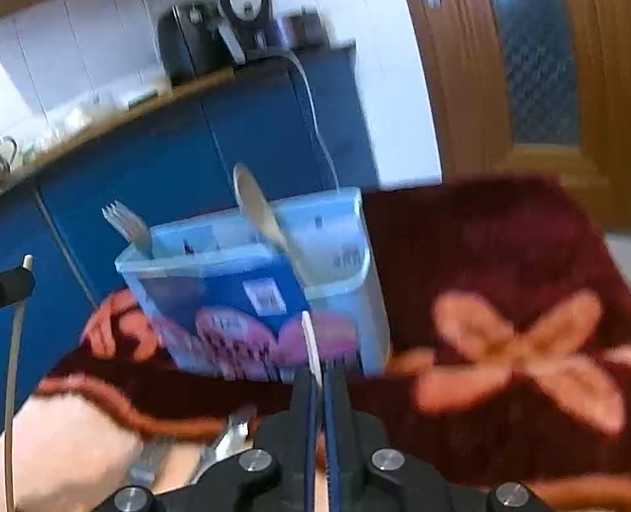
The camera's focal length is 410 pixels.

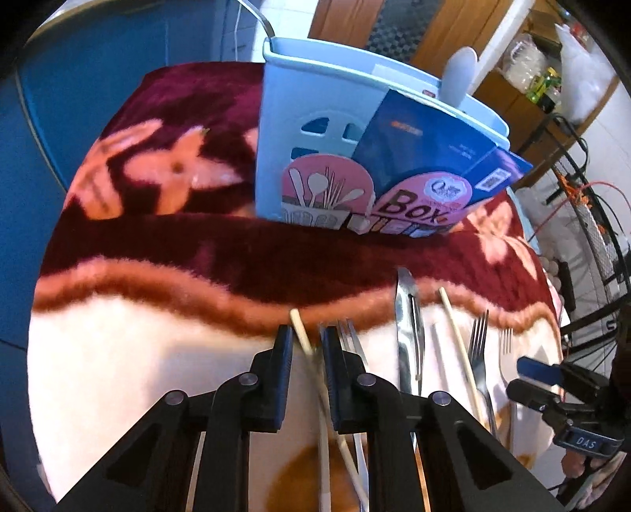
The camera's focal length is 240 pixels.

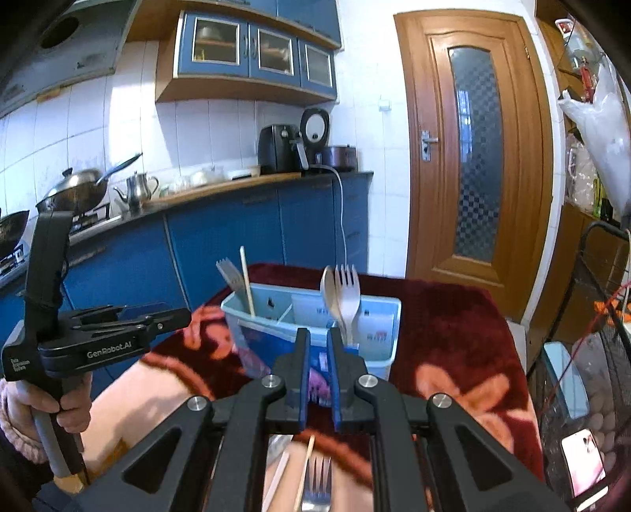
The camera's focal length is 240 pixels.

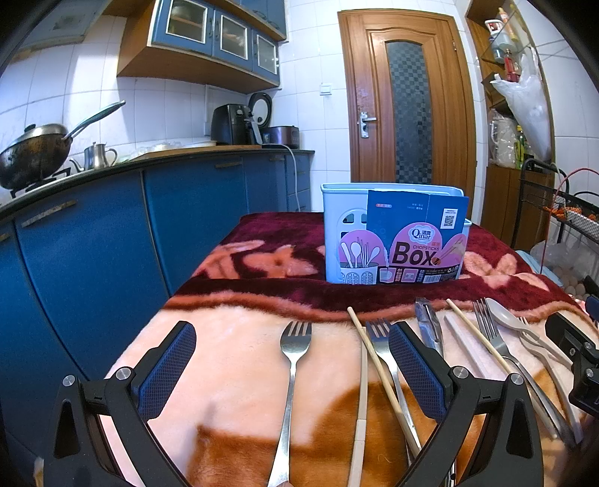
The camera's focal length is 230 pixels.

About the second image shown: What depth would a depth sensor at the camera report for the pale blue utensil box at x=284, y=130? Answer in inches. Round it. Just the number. 4
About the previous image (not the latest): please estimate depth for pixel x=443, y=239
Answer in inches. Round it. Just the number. 50
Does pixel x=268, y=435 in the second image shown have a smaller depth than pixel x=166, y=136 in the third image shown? Yes.
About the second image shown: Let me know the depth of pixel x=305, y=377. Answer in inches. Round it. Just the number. 5
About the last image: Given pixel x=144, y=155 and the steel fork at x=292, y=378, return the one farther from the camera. pixel x=144, y=155
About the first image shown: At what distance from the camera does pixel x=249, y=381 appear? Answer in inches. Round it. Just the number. 12
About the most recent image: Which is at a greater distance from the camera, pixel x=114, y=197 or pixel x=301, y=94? pixel x=301, y=94
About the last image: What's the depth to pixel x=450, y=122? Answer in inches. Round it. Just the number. 40
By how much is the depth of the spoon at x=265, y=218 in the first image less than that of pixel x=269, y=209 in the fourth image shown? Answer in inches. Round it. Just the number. 34
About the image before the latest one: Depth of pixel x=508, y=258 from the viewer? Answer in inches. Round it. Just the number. 41
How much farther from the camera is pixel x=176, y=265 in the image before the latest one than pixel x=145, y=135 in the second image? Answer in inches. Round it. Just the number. 20
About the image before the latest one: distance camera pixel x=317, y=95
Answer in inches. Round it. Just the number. 47
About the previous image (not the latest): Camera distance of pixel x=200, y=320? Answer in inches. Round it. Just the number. 16
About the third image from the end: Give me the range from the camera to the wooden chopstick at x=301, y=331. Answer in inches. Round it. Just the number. 5
